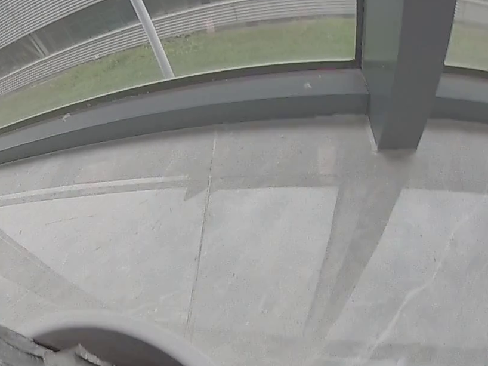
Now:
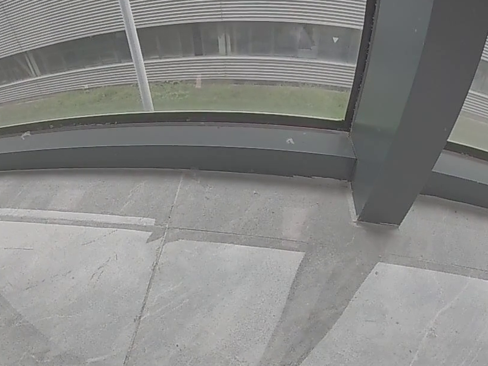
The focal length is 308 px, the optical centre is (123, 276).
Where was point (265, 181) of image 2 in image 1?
[290, 125]
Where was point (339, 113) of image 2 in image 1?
[349, 51]
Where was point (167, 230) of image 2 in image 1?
[211, 180]
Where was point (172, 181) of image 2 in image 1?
[207, 137]
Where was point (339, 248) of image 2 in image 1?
[363, 176]
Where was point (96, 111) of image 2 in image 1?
[127, 85]
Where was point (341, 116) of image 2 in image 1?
[351, 54]
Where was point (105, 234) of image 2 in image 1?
[156, 192]
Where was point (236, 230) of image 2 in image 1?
[270, 172]
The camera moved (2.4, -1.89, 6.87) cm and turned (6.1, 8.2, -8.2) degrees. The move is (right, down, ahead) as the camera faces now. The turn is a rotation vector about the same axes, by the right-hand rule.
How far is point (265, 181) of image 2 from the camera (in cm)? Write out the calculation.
Match in image 1: (290, 125)
Lens distortion: too large to triangulate
Depth ≈ 42.6 cm
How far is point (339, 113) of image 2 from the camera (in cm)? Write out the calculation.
Match in image 1: (349, 51)
Lens distortion: too large to triangulate
Depth ≈ 37.4 cm
